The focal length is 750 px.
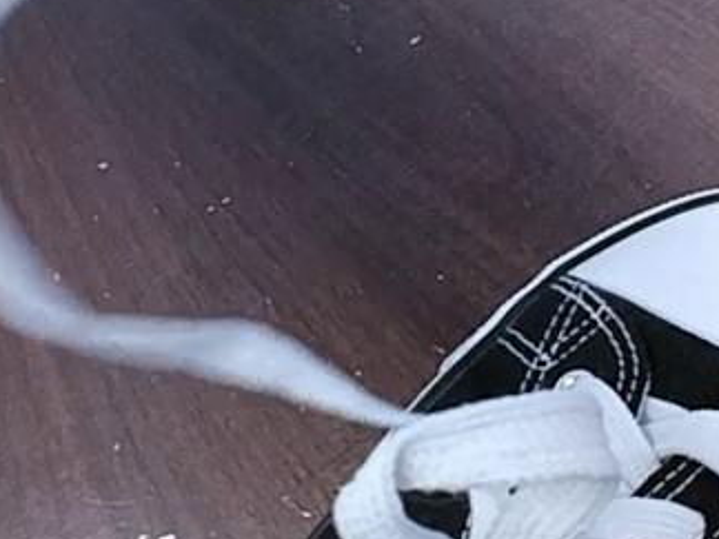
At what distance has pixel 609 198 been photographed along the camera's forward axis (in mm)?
217

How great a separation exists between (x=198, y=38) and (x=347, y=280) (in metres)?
0.143

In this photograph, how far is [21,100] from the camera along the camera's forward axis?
1.003 feet

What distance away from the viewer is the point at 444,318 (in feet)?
0.678

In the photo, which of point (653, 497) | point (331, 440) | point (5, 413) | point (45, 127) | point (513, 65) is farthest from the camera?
point (45, 127)

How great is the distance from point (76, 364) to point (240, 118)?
105mm

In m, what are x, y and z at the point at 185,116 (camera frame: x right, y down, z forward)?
(-0.066, -0.056, 0.275)

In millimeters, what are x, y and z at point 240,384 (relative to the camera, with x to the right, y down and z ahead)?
(-33, 32, 208)

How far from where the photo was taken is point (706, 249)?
6.24 inches

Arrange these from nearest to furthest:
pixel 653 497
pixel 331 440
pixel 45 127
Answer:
pixel 653 497 < pixel 331 440 < pixel 45 127

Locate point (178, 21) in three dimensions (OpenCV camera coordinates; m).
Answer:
(-0.082, -0.107, 0.313)

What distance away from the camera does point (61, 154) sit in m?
0.280

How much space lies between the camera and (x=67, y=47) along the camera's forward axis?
0.321 m

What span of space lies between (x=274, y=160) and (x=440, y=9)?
0.305 feet

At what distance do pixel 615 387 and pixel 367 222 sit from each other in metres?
0.107

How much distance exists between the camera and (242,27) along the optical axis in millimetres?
299

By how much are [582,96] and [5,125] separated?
0.237m

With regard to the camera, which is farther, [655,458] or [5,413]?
[5,413]

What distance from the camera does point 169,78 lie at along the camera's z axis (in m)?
0.290

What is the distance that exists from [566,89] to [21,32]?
0.266 metres

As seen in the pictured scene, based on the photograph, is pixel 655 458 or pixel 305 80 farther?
pixel 305 80

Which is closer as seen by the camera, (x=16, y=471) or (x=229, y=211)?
(x=16, y=471)

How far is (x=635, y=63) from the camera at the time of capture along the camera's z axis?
245 mm
